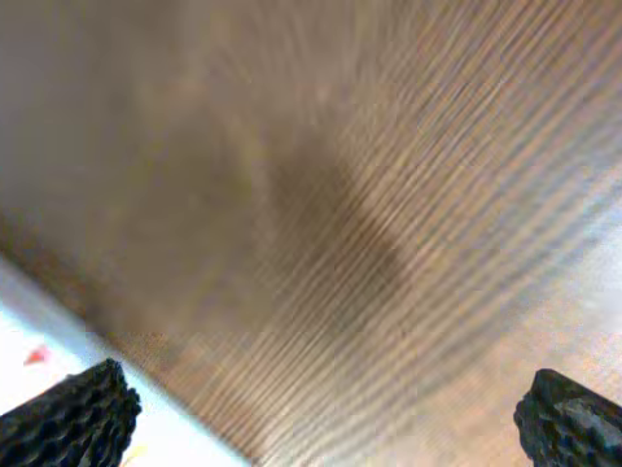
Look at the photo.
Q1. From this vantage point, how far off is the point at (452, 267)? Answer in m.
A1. around 0.138 meters

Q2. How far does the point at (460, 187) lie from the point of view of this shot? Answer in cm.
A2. around 13.2 centimeters

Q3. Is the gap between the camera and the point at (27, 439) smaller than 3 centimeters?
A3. no

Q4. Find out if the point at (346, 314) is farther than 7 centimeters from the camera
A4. yes

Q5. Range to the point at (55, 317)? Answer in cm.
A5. around 17.7 centimeters

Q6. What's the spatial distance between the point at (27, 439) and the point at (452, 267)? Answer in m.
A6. around 0.117 meters

